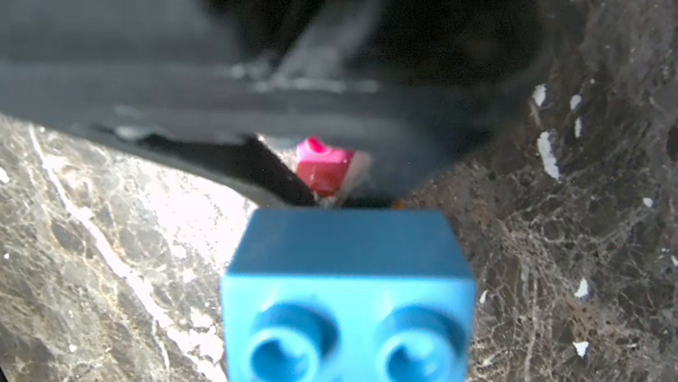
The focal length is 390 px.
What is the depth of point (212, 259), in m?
0.158
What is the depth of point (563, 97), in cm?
13.9
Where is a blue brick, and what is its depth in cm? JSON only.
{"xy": [346, 291], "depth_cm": 5.0}
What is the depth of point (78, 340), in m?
0.171
